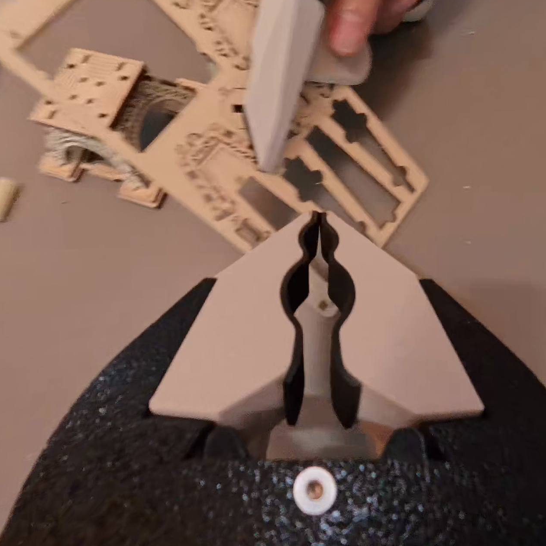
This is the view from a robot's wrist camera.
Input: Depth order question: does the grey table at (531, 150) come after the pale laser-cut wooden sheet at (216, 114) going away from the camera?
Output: Yes.
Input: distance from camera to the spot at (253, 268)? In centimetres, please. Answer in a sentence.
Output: The depth of the spot at (253, 268) is 10.3 cm.
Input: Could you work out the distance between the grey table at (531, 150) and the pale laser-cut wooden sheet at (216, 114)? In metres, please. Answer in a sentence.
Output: Taking depth into account, the grey table at (531, 150) and the pale laser-cut wooden sheet at (216, 114) are 0.163 m apart.
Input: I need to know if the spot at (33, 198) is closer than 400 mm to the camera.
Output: Yes.
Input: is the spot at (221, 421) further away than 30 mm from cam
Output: Yes.
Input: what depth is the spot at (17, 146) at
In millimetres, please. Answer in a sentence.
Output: The camera sees the spot at (17, 146) at a depth of 244 mm.
